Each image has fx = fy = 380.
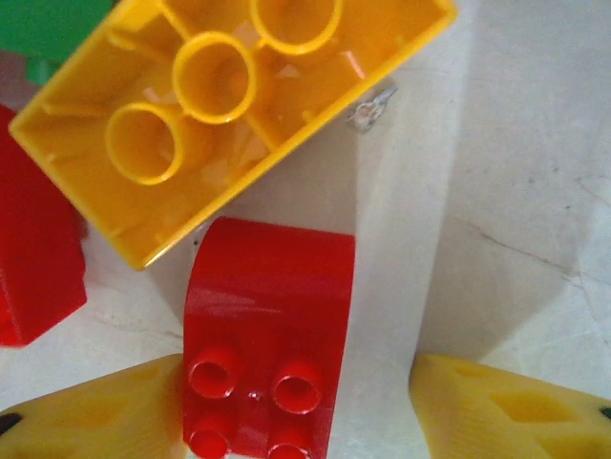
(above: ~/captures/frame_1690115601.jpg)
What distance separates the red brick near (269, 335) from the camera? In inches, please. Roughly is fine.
3 in
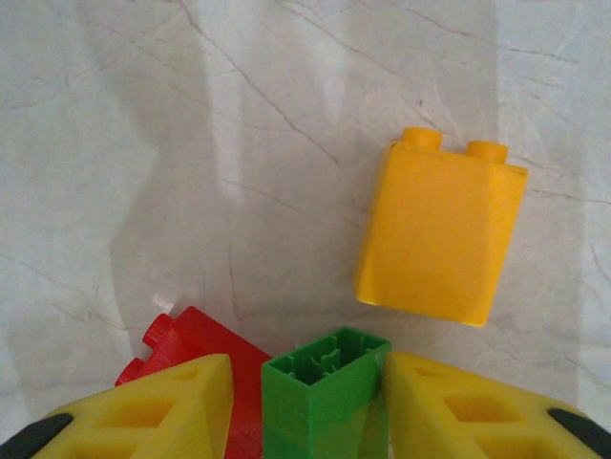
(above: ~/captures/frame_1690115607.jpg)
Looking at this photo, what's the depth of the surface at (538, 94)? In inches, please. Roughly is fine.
4 in
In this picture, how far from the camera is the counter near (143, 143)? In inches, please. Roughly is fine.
4 in
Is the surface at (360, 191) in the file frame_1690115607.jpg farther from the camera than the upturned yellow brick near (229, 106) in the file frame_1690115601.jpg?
yes
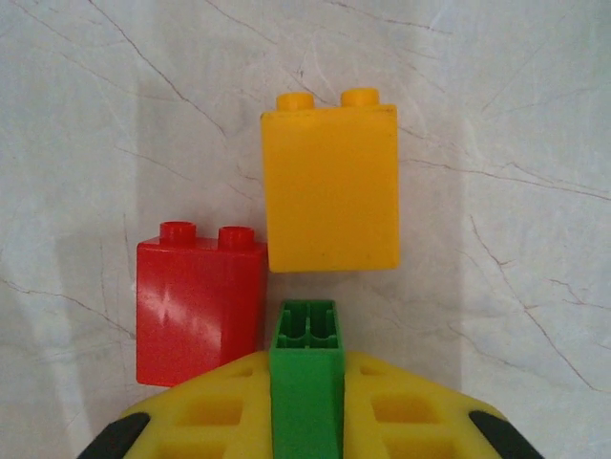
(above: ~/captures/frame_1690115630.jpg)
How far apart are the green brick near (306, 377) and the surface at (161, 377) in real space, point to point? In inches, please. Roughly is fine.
2 in
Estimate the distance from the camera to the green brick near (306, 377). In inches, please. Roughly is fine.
3 in
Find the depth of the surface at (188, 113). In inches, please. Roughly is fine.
4 in
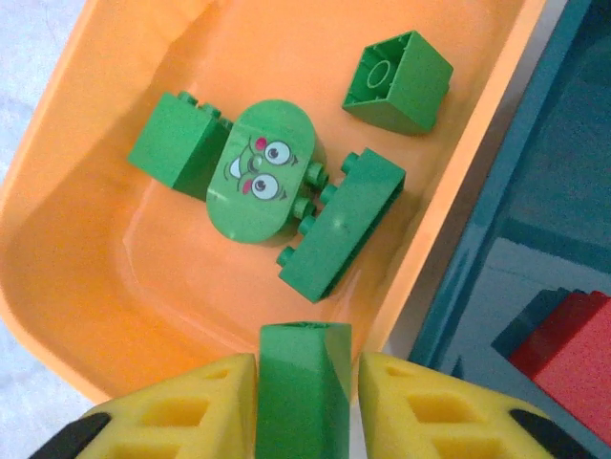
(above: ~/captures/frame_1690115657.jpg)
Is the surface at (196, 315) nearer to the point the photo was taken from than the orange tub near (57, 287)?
no
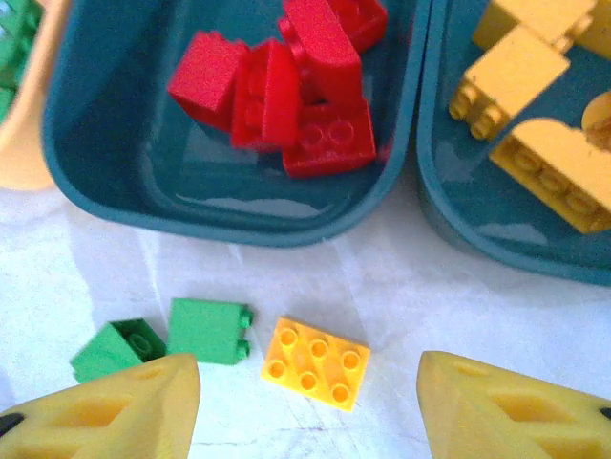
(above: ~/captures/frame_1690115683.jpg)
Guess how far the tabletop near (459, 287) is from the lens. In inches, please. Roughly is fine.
8 in
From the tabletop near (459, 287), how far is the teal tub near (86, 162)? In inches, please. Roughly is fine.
8 in
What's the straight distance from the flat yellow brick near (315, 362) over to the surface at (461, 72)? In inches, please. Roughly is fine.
7 in
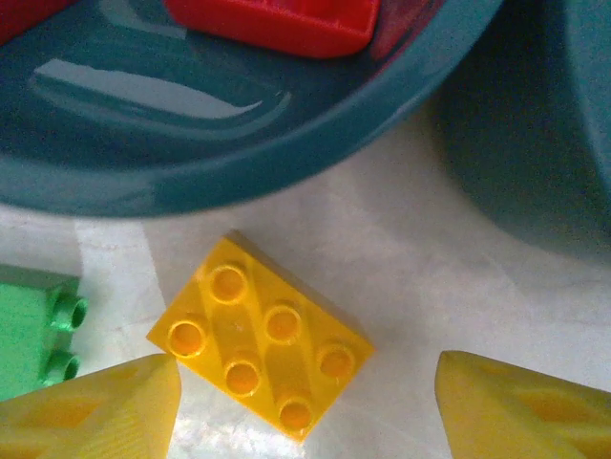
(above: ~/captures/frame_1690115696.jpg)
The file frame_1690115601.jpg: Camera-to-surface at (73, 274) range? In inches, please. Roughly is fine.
3 in
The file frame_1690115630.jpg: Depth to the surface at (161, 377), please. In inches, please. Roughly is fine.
4 in
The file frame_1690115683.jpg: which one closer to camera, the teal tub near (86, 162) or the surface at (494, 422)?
the surface at (494, 422)
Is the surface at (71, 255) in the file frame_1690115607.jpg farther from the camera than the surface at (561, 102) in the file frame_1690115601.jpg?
yes
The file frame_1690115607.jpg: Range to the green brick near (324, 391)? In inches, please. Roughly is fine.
3 in
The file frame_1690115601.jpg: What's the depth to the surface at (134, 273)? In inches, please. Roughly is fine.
4 in
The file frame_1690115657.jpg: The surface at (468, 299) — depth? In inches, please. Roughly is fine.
6 in
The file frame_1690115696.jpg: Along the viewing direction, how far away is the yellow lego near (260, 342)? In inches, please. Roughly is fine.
4 in
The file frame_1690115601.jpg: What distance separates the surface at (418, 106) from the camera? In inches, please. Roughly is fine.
3 in
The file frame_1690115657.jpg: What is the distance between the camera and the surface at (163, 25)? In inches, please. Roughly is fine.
7 in
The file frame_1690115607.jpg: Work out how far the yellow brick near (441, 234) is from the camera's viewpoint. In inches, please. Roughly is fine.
3 in
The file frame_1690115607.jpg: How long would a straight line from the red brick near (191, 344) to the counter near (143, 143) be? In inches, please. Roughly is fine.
2 in
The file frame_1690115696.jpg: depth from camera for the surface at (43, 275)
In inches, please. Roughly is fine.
4 in
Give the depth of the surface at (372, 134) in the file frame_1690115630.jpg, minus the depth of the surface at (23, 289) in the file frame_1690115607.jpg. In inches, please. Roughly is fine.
-1 in
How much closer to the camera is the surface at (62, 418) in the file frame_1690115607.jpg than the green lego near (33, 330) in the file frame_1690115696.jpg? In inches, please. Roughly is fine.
1 in
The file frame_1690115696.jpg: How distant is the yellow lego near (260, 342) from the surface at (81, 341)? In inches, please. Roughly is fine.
2 in
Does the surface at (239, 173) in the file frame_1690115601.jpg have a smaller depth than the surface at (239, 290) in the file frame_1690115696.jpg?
yes
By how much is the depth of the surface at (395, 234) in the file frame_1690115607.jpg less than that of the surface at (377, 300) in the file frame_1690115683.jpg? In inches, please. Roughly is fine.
5 in
